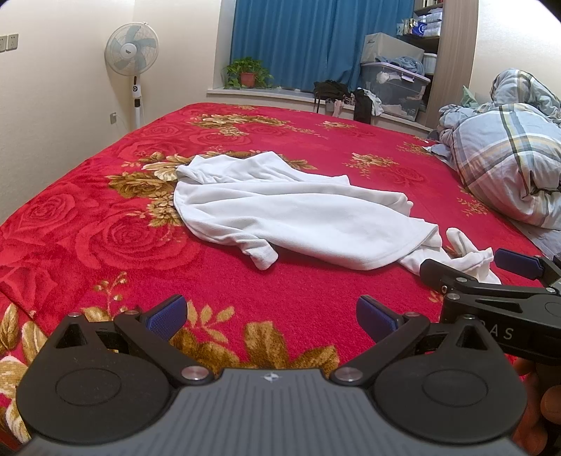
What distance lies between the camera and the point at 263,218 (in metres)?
0.42

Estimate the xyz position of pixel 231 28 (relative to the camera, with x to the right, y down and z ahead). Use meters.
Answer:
(-0.412, -1.988, 1.930)

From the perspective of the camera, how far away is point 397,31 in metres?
1.87

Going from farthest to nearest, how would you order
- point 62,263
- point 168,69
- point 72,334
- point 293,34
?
point 293,34 > point 168,69 > point 62,263 > point 72,334

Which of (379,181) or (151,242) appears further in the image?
(379,181)

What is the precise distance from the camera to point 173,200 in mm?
465

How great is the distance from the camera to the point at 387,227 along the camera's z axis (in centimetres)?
40.6

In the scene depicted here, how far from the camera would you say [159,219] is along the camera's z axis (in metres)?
0.41

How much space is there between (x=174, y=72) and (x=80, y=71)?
0.79 metres

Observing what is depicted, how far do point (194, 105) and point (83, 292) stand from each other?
1389mm

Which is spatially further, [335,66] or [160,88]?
[335,66]

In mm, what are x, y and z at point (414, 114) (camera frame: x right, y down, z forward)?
(1279, -1084, 1937)

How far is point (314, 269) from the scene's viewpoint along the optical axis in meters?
0.35

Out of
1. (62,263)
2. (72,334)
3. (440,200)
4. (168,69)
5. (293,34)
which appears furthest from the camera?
(293,34)

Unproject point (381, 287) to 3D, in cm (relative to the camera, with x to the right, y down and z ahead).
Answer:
(15.0, 7.3, 33.8)

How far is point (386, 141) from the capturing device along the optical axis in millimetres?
1218

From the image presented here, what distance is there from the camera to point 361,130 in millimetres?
1336

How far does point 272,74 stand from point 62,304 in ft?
8.77

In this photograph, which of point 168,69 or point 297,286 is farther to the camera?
point 168,69

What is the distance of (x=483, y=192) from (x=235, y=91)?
6.148ft

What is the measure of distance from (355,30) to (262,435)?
2952mm

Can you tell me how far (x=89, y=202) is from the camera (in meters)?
0.42

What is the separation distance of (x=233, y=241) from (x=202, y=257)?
4.8 centimetres
